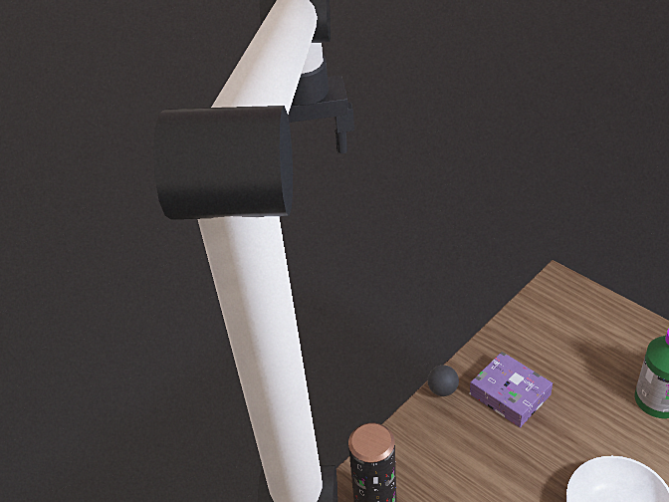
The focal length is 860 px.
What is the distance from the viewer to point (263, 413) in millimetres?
766

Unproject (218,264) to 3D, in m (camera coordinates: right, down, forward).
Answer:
(-0.083, 0.010, 0.626)

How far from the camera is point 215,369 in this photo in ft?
7.461

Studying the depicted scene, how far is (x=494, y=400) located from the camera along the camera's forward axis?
1148 mm

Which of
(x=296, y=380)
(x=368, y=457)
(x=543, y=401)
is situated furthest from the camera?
(x=543, y=401)

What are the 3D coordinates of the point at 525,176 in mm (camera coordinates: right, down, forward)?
(617, -240, 2768)

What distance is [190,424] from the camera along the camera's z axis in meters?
2.150

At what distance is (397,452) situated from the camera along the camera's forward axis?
112.5 centimetres

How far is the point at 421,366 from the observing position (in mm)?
2233

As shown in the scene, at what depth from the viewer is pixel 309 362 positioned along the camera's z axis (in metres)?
2.269

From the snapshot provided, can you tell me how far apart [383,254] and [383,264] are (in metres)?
0.042

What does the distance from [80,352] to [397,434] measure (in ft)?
4.682

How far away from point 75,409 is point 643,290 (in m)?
1.552

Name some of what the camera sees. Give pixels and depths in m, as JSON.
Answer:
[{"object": "box", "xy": [511, 388], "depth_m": 1.152}, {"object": "ball", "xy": [443, 380], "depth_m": 1.157}]

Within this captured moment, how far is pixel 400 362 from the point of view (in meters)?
2.247

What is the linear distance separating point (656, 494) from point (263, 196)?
2.385 ft

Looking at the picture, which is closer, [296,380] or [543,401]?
[296,380]
